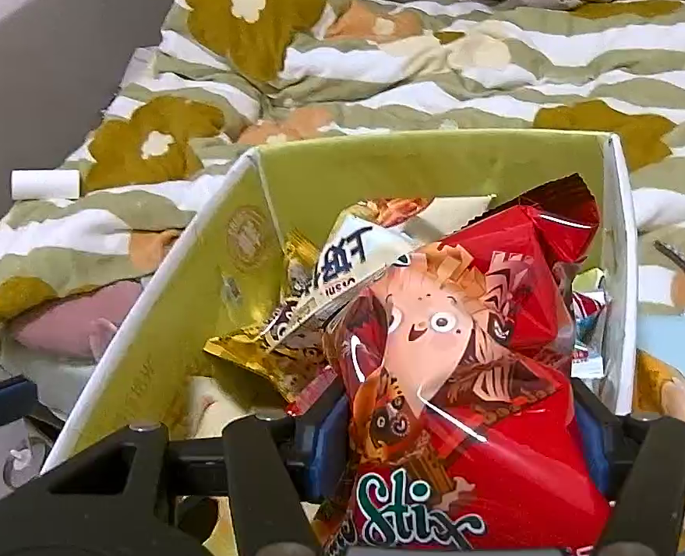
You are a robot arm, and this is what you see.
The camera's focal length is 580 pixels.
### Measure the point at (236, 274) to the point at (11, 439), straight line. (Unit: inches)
44.5

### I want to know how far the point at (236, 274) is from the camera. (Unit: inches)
15.0

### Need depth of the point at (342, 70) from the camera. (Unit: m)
1.042

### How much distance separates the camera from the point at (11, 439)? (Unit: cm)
116.8

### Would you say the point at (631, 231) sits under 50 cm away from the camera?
Yes.

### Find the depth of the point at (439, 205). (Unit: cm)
33.5

